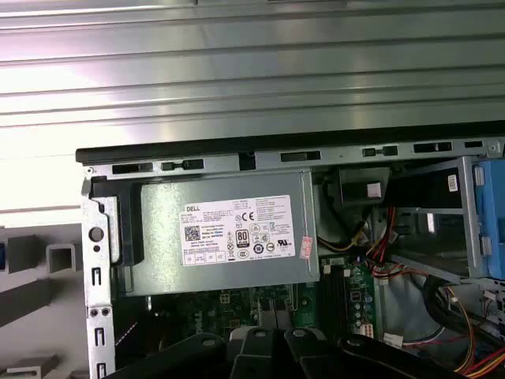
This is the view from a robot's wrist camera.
Q: In the real world, how wide is the power supply box?
A: 0.076 metres
Q: Need to know how long the power supply box is before moving on.
A: 0.118 metres
